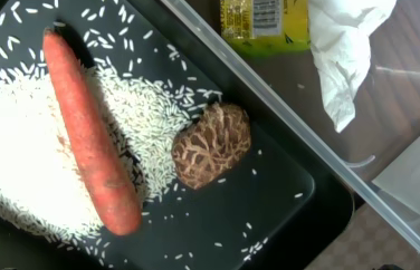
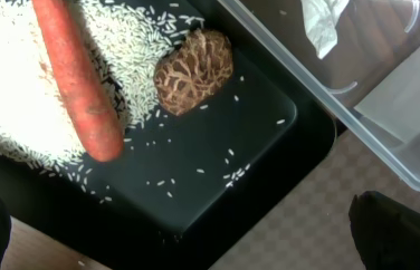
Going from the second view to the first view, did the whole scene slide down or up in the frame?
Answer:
down
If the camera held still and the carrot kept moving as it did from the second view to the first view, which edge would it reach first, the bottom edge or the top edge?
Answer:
the bottom edge
